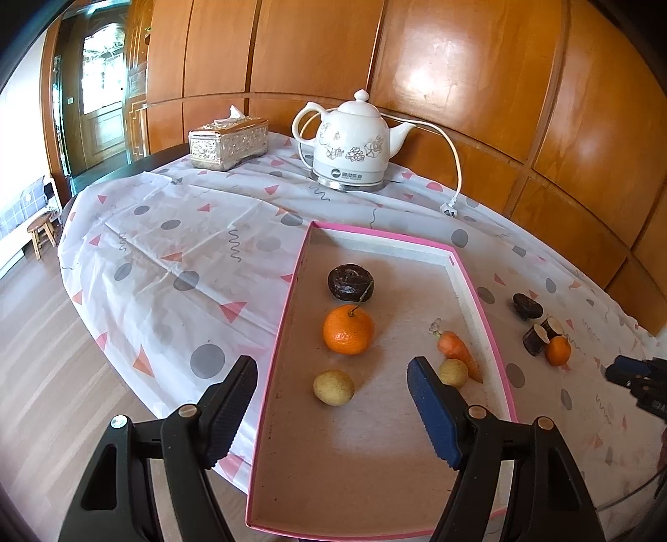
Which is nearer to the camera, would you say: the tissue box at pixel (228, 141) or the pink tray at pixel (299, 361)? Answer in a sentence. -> The pink tray is closer to the camera.
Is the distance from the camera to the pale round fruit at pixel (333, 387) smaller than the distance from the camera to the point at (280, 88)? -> Yep
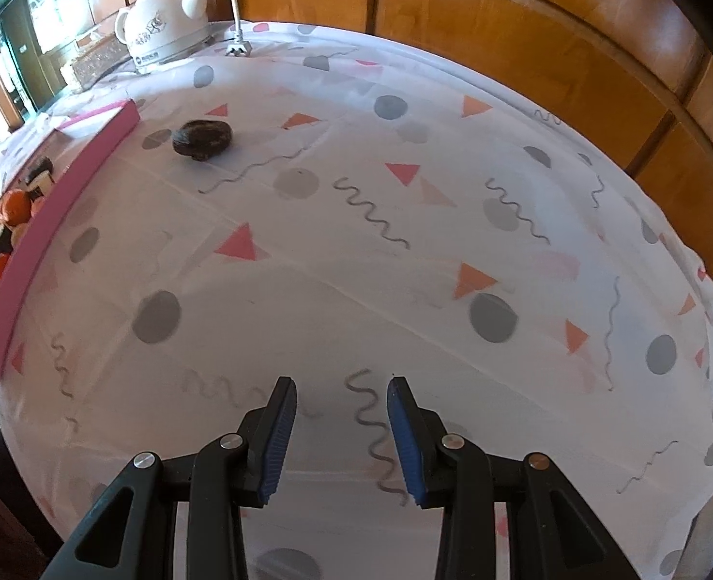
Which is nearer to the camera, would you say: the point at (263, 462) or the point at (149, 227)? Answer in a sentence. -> The point at (263, 462) is closer to the camera.
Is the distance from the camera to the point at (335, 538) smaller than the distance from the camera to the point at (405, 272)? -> Yep
